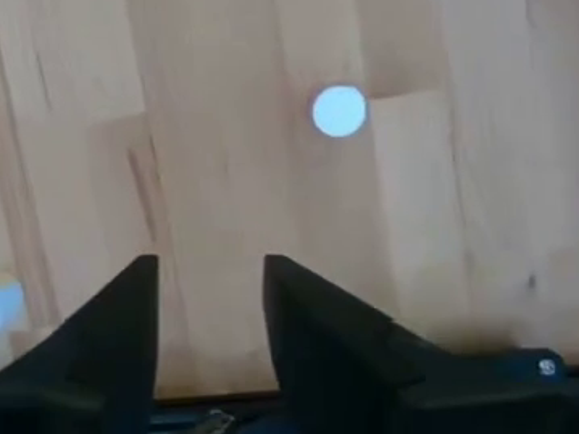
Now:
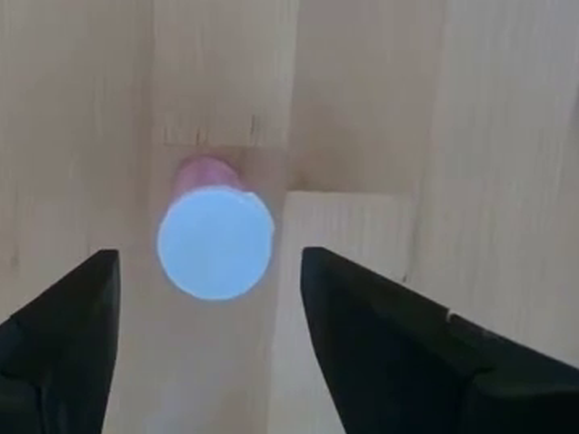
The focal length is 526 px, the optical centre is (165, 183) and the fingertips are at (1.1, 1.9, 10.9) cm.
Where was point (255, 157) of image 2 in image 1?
[348, 85]
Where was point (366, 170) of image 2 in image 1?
[413, 80]
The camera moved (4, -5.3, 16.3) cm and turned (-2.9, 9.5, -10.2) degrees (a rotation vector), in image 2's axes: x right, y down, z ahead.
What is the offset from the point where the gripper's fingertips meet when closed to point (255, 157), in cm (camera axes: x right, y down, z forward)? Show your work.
Match in image 1: (348, 85)
Lens distortion: small
Corrected for the turn = (348, 85) rotated by (2.9, -9.5, 10.2) degrees = (272, 88)
Disparity in y = 88 - 157 = -69 px
Pixels from centre = 88 - 183 = -95 px
Depth = (focal length * move down - pixels from centre * move ahead) / disparity = (526 * (-5.3) - (-95) * 16.3) / (-69) = (-2787.8 - (-1548.5)) / (-69) = -1239.3 / (-69) = 18.0 cm
Right of the camera = (x - centre x) * depth / focal length = (255 - 165) * 18.0 / 526 = 3.1 cm
Down from the camera = (y - centre y) * depth / focal length = (157 - 183) * 18.0 / 526 = -0.9 cm
From the fingertips = (right, down, depth) - fingertips = (3.1, -0.9, 18.0) - (1.1, 1.9, 10.9) = (2.0, -2.8, 7.1) cm
Is that point where the fingertips would close? no
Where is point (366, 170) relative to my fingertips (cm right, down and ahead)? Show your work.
Match in image 1: (413, 80)
Lens distortion: small
Corrected for the turn = (413, 80) rotated by (2.9, -9.5, 10.2) degrees = (331, 95)
Disparity in y = 95 - 170 = -75 px
Pixels from centre = 95 - 183 = -88 px
Depth = (focal length * move down - pixels from centre * move ahead) / disparity = (526 * (-5.3) - (-88) * 16.3) / (-75) = (-2787.8 - (-1434.4)) / (-75) = -1353.4 / (-75) = 18.0 cm
Right of the camera = (x - centre x) * depth / focal length = (366 - 165) * 18.0 / 526 = 6.9 cm
Down from the camera = (y - centre y) * depth / focal length = (170 - 183) * 18.0 / 526 = -0.4 cm
From the fingertips = (right, down, depth) - fingertips = (6.9, -0.4, 18.0) - (1.1, 1.9, 10.9) = (5.8, -2.3, 7.1) cm
Is that point where the fingertips would close? no
